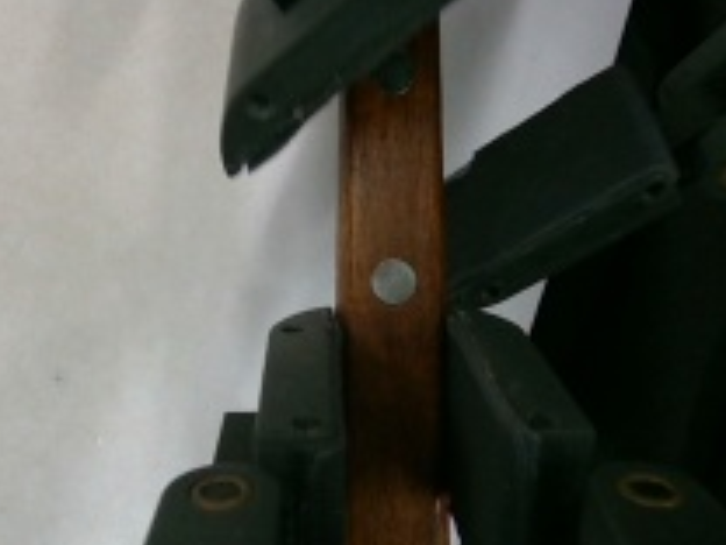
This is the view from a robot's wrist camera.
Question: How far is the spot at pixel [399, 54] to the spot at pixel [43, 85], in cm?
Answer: about 8.3 centimeters

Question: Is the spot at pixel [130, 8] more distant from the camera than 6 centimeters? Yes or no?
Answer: yes

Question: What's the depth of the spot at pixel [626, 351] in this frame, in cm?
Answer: about 22.0 centimeters

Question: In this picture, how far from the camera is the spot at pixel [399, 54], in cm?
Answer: about 8.9 centimeters

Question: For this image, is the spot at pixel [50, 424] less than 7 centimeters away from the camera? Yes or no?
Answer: no

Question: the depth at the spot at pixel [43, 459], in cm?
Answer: about 13.6 centimeters

